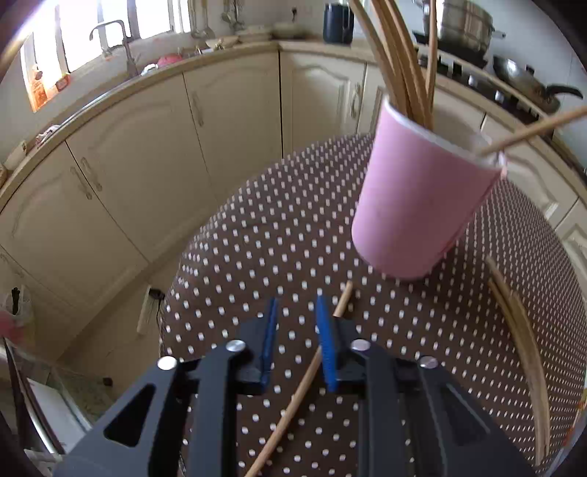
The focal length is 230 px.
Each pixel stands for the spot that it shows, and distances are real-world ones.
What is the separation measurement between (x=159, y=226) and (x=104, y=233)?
239mm

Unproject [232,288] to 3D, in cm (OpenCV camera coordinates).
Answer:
(-4.7, 3.1, 16.0)

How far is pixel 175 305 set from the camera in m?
0.15

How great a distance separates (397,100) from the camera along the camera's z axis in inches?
3.99

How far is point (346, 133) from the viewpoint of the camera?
31.05 inches

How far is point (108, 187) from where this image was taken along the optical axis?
517 millimetres

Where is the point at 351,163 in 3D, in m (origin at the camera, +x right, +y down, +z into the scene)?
(0.065, -0.096, 0.246)

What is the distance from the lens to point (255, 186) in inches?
8.73

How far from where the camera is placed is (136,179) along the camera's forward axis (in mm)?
591

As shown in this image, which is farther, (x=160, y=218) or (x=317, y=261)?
(x=160, y=218)

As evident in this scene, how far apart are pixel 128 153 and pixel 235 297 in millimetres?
677

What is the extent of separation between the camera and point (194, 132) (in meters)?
0.67

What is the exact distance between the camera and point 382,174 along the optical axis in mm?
122

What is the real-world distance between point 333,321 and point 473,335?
14.0 cm

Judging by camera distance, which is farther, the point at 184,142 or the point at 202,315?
the point at 184,142

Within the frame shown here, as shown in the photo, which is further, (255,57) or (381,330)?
(255,57)

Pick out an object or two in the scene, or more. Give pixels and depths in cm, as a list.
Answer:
- pink cylindrical ceramic cup (418, 198): 10.6 cm
- thin wooden chopstick (294, 404): 11.4 cm
- brown white-dotted counter (257, 250): 17.9 cm

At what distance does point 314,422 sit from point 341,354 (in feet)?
0.25
